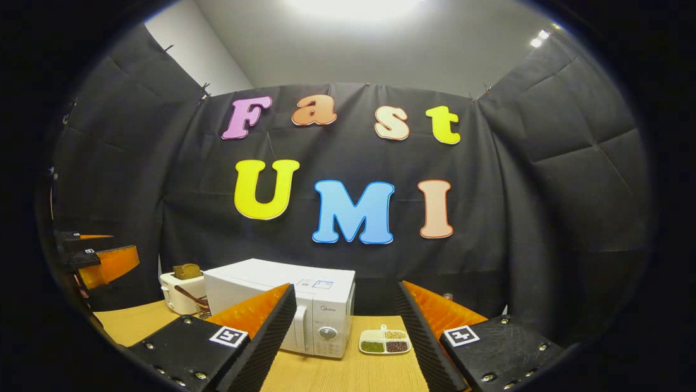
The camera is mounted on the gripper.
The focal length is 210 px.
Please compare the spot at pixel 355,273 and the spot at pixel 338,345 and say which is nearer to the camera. spot at pixel 338,345
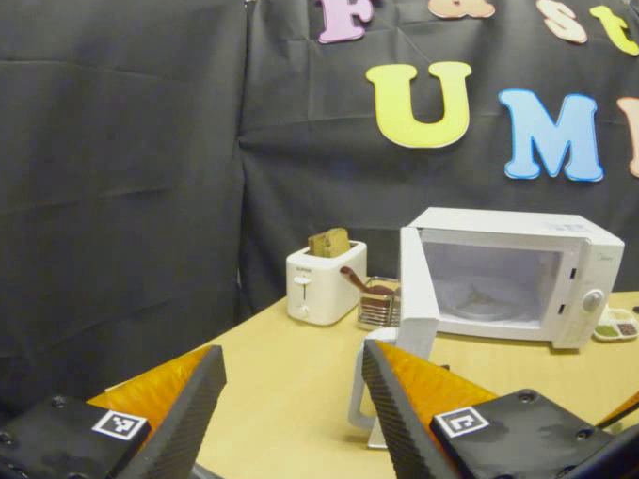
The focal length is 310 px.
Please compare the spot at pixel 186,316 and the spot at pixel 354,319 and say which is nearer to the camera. spot at pixel 354,319
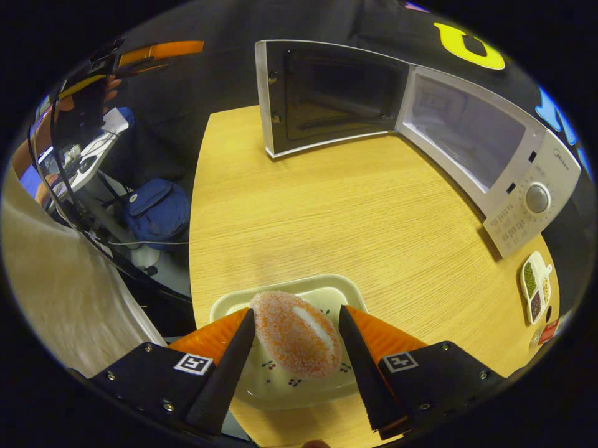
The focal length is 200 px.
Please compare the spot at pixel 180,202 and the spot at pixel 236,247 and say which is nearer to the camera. spot at pixel 236,247
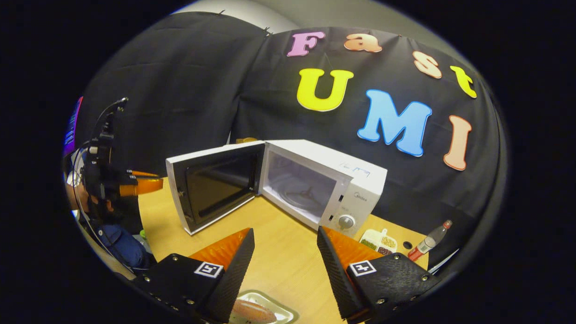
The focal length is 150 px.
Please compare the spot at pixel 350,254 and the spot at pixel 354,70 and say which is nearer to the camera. spot at pixel 350,254
